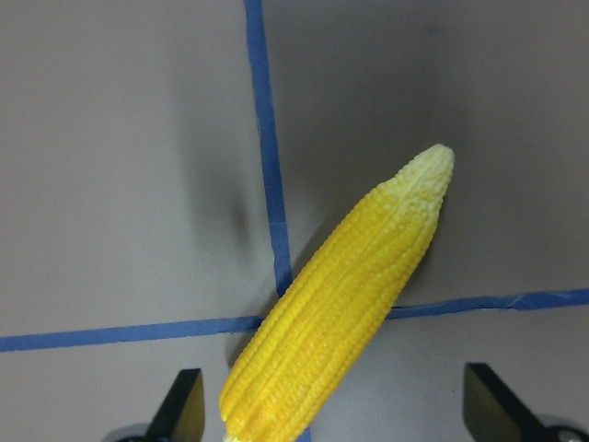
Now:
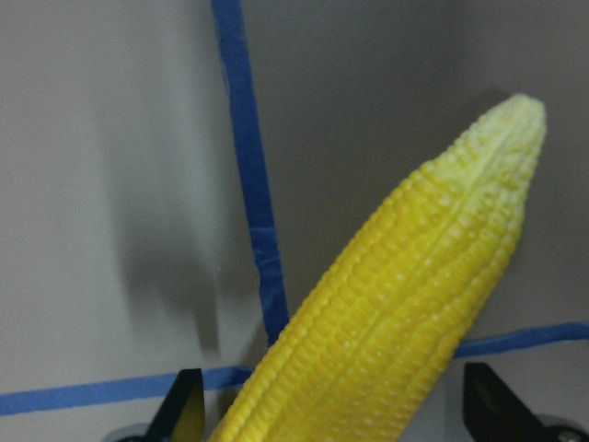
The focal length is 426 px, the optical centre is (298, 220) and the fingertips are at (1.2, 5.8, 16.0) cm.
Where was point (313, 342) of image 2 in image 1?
[306, 290]
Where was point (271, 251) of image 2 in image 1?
[282, 238]
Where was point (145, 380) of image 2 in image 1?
[194, 323]
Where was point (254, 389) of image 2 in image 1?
[269, 322]
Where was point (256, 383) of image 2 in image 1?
[270, 319]
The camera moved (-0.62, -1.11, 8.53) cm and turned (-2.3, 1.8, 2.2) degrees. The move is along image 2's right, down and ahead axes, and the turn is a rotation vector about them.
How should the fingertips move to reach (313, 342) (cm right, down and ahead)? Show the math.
In image 1: (306, 290)
Lens distortion: small
With the camera's turn undone = (306, 290) rotated by (2.3, -1.8, -2.2) degrees = (295, 272)
Parallax in y = 272 − 342 = -70 px
Pixels from centre = 272 − 220 = 52 px
Depth = (focal length × move down − pixels from centre × move ahead) ÷ parallax = (426 × (-1.11) − 52 × 8.53) ÷ (-70) = (-472.86 − 443.56) ÷ (-70) = -916.42 ÷ (-70) = 13.1 cm
Right of the camera = (x − centre x) × depth ÷ focal length = (313 − 298) × 13.1 ÷ 426 = 0.5 cm
Down from the camera = (y − centre y) × depth ÷ focal length = (342 − 220) × 13.1 ÷ 426 = 3.8 cm
Offset = (right, down, depth) − fingertips = (0.5, 3.8, 13.1) − (1.2, 5.8, 16.0) = (-0.7, -2.0, -2.9) cm
If I closed now, would that point be between the fingertips? no
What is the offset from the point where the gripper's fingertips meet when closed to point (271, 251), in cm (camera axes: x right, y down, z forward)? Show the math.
In image 1: (282, 238)
Lens distortion: small
With the camera's turn undone = (282, 238) rotated by (2.3, -1.8, -2.2) degrees = (269, 222)
Parallax in y = 222 − 251 = -29 px
Pixels from centre = 222 − 220 = 2 px
Depth = (focal length × move down − pixels from centre × move ahead) ÷ parallax = (426 × (-1.11) − 2 × 8.53) ÷ (-29) = (-472.86 − 17.06) ÷ (-29) = -489.92 ÷ (-29) = 16.9 cm
Right of the camera = (x − centre x) × depth ÷ focal length = (271 − 298) × 16.9 ÷ 426 = -1.1 cm
Down from the camera = (y − centre y) × depth ÷ focal length = (251 − 220) × 16.9 ÷ 426 = 1.2 cm
Offset = (right, down, depth) − fingertips = (-1.1, 1.2, 16.9) − (1.2, 5.8, 16.0) = (-2.3, -4.6, 0.9) cm
If I closed now, would that point be between the fingertips? no
